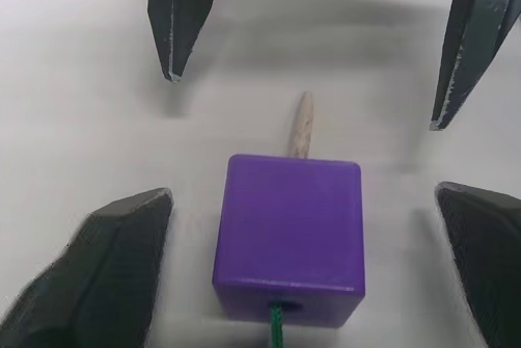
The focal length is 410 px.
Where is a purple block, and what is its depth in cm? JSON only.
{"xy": [291, 235], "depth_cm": 8.0}
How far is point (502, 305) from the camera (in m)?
0.069
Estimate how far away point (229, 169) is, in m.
0.088
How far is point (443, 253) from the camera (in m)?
0.103
